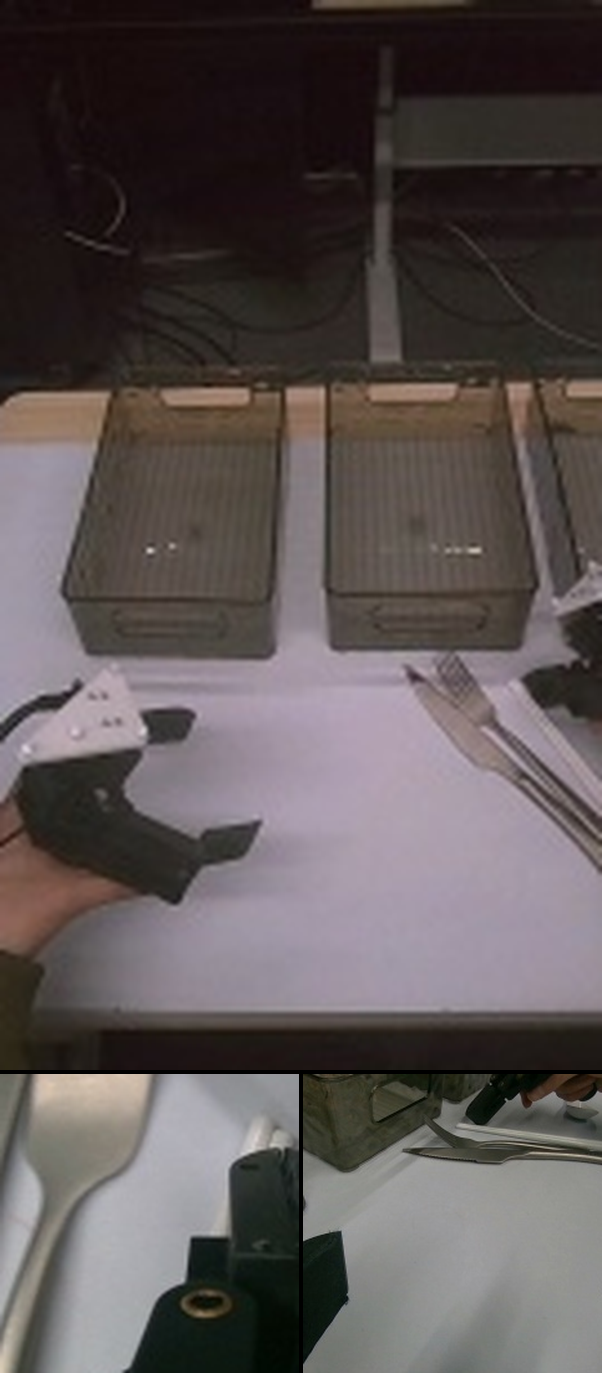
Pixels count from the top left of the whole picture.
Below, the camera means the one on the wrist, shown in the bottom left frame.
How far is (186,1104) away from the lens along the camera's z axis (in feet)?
0.400

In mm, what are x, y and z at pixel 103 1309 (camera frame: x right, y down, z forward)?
(-8, 15, 116)

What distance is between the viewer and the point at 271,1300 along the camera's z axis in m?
0.072

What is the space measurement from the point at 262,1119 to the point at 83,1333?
1.99 inches

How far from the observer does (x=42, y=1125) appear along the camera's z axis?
0.410ft

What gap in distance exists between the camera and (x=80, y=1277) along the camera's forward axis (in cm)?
11.8

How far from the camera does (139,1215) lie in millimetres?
118

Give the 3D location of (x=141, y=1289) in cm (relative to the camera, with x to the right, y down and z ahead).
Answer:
(-0.1, 1.1, 11.5)

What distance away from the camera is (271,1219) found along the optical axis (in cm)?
7.7

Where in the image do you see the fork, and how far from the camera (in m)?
(86, 1078), 0.126 m

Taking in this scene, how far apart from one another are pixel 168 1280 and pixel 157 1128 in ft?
0.096

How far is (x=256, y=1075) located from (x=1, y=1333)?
67 millimetres

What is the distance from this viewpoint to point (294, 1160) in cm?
9.0

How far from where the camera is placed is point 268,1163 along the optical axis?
91 millimetres
